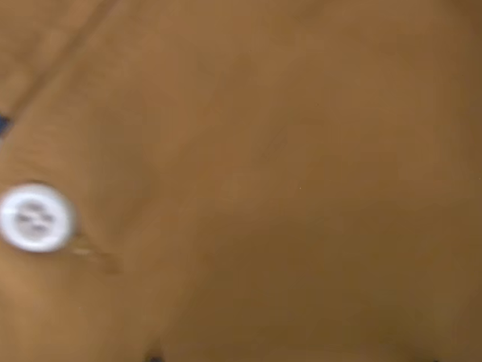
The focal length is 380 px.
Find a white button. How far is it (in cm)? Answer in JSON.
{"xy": [34, 217], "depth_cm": 8.7}
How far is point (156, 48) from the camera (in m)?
0.084
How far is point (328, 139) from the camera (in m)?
0.095
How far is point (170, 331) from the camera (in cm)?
9.2
